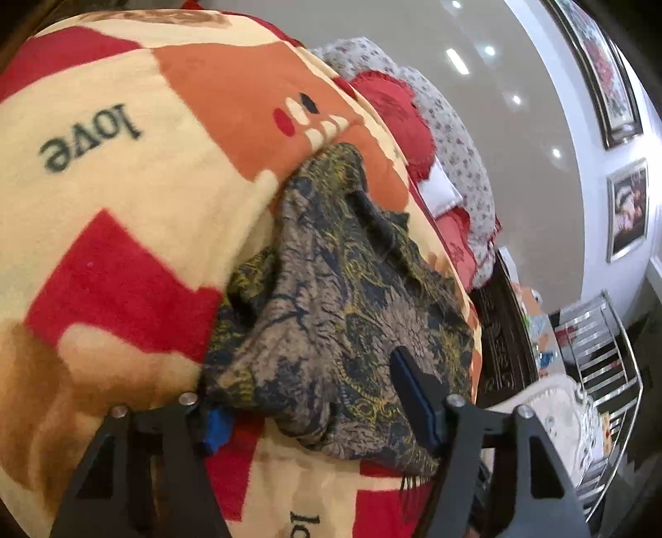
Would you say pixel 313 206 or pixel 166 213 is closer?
pixel 166 213

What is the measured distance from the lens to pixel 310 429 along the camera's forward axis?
0.093 metres

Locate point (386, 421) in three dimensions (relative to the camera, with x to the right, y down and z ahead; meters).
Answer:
(0.044, 0.091, 0.145)

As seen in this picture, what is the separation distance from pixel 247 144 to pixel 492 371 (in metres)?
1.350

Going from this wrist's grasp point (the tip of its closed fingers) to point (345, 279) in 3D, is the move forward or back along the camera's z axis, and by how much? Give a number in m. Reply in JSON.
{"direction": "forward", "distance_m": 0.050}

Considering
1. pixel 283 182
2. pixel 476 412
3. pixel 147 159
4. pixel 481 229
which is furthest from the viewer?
pixel 481 229

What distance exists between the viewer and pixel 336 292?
16.2cm

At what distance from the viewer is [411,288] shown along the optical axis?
0.298 metres

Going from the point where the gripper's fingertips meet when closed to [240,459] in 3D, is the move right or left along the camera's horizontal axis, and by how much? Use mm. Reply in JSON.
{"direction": "left", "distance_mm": 35}

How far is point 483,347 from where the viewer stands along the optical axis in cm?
111.1

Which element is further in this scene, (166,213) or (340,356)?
(340,356)

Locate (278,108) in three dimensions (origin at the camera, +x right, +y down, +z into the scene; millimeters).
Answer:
(-37, -156, 187)

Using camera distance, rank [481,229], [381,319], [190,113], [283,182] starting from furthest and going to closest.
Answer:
[481,229], [381,319], [283,182], [190,113]

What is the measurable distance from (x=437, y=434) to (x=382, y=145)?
1.262 feet

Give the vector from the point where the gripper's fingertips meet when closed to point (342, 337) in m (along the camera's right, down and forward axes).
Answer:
(0.014, -0.001, 0.021)

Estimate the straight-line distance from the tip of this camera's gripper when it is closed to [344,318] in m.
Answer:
0.035

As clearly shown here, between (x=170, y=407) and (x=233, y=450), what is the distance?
4.0 centimetres

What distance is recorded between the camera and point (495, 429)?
61mm

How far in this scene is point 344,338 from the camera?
153mm

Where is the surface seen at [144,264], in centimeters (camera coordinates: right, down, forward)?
(-6.8, -0.7, 8.1)

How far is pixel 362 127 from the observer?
1.015 feet

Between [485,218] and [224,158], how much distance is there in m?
1.217

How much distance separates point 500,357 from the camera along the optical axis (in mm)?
1004

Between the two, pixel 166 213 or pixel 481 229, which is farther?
pixel 481 229

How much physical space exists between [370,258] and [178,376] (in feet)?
0.650

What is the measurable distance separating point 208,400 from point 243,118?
17.7 cm

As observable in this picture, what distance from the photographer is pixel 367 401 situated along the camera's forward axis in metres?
0.143
